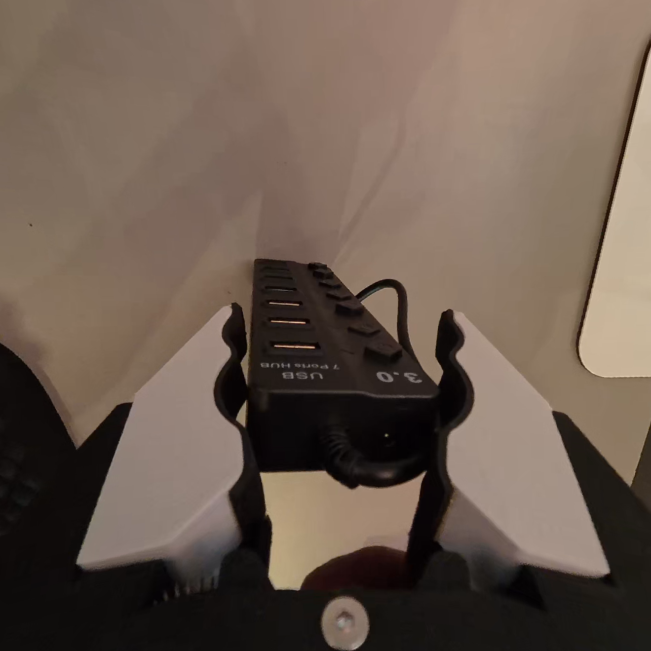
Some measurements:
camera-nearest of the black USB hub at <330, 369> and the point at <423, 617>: the point at <423, 617>
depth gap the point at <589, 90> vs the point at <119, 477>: 16.5 cm
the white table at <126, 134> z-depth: 22.6 cm
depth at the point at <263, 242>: 24.6 cm
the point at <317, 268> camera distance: 22.7 cm
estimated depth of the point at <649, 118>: 24.0 cm
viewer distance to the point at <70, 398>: 26.1 cm
